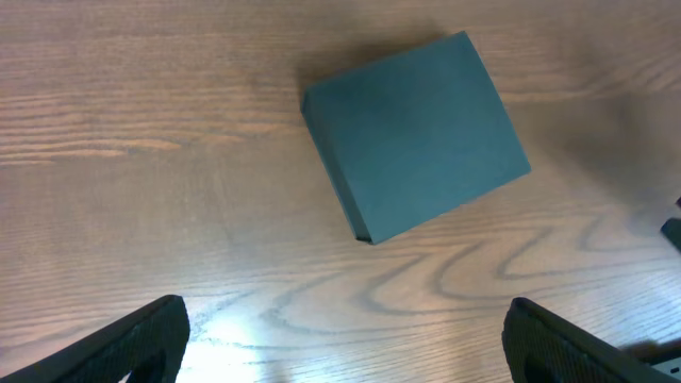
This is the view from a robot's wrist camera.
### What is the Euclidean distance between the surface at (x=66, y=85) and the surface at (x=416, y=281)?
48.3 cm

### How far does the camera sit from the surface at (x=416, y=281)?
44.8 cm

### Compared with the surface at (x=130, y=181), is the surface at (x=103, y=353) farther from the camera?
no

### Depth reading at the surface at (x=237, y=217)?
41.6 cm

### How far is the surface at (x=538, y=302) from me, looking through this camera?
47.6 cm

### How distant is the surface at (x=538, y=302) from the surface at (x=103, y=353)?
53.4 cm

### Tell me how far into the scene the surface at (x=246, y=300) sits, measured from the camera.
40.9 cm

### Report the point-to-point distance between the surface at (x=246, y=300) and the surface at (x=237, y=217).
9.9 cm

